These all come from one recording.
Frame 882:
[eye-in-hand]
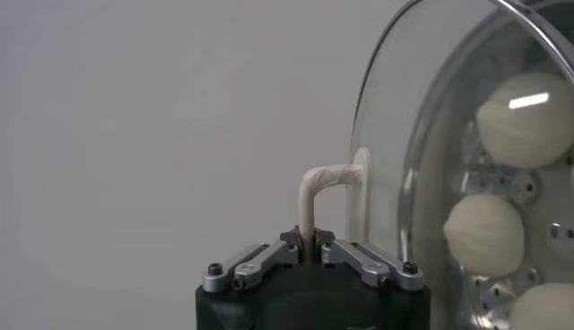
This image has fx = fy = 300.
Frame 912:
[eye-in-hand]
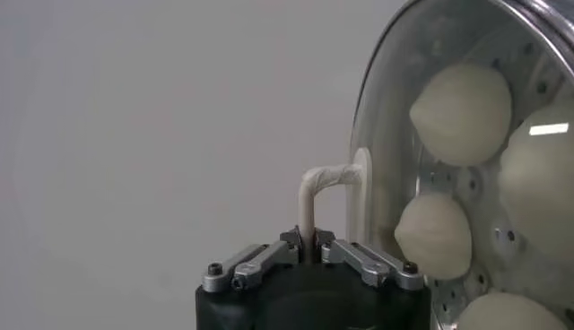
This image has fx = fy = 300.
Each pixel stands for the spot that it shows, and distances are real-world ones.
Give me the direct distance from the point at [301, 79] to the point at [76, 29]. Roughly 34.8cm.
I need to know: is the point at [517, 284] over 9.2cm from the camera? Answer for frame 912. Yes.
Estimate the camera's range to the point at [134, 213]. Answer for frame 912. Roughly 45.3cm.
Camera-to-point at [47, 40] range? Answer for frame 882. Roughly 47.5cm.
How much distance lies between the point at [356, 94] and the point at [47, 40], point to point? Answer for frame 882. Roughly 51.4cm.
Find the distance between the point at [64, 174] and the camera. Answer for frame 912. Roughly 44.1cm.
